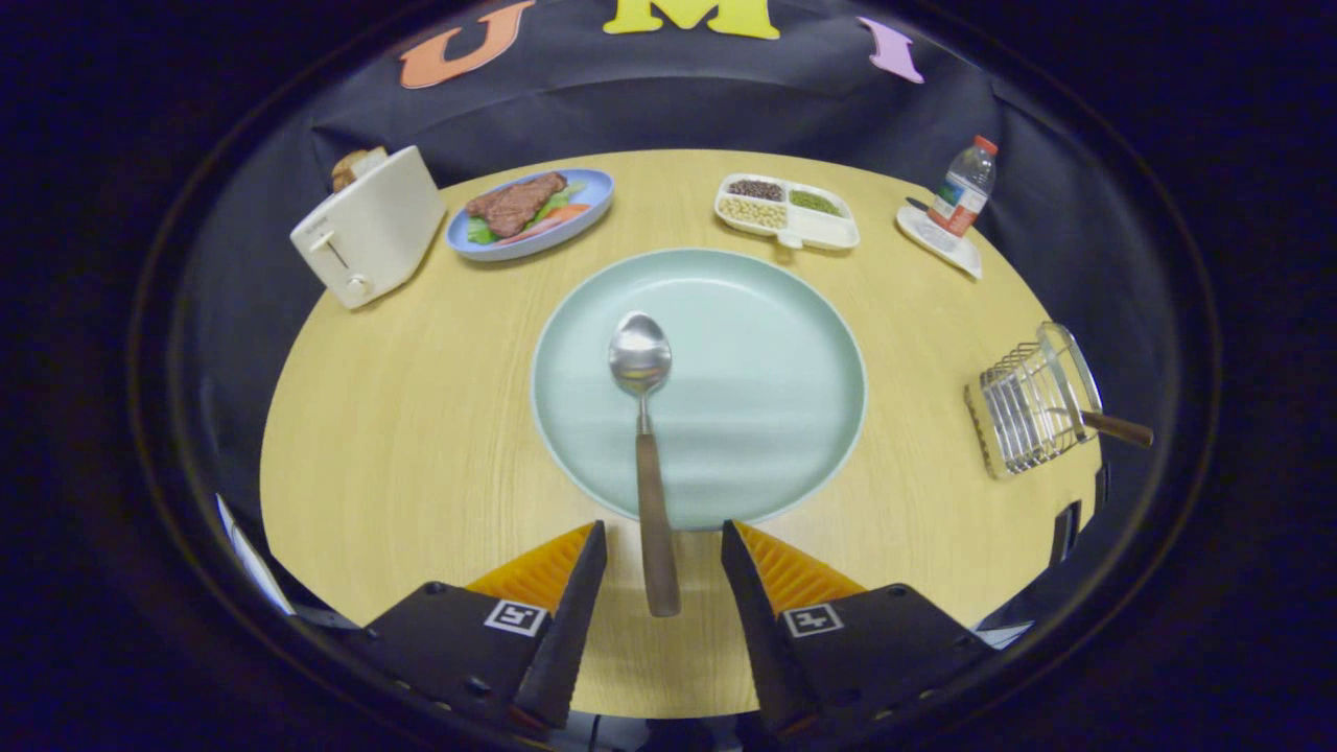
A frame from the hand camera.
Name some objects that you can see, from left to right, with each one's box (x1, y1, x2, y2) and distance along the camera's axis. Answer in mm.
1. blue oval plate: [446, 168, 613, 261]; 333 mm
2. brown steak: [466, 172, 567, 238]; 287 mm
3. light green plate: [532, 250, 867, 530]; 212 mm
4. spoon with wooden handle: [609, 311, 681, 617]; 218 mm
5. white divided tray: [714, 173, 860, 250]; 302 mm

